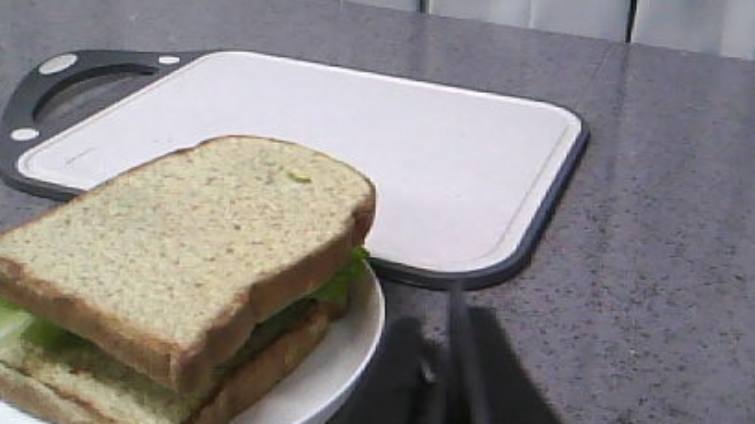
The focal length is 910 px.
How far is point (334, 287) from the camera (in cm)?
39.5
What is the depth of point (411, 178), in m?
0.540
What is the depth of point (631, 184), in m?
0.560
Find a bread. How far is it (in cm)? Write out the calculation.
Position in the image: (165, 261)
Edges: (69, 329), (367, 180)
Size in pixels = √((367 - 69)² + (329 - 180)²) = 333 px
Real size ≈ 13.7 cm
Distance = focal length · real size / size in pixels = 910 · 13.7 / 333 = 37.4 cm
